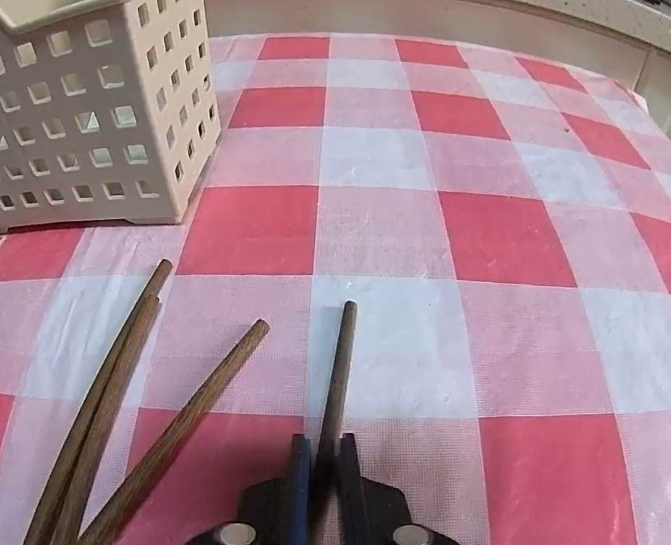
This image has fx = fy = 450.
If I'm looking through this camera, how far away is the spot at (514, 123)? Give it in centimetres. about 26.6 cm
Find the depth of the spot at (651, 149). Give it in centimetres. about 27.2 cm
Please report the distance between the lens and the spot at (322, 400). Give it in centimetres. about 13.7 cm
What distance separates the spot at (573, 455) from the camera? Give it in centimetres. about 12.4 cm
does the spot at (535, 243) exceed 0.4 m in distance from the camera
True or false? false
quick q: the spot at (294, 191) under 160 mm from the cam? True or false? false
